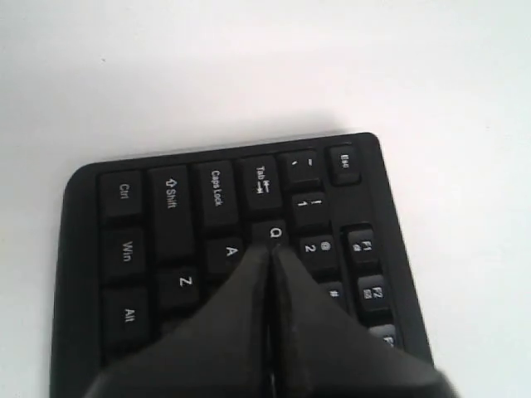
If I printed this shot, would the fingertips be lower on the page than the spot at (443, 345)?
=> No
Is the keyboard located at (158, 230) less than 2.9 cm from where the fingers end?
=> No
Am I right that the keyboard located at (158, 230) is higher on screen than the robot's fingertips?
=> Yes
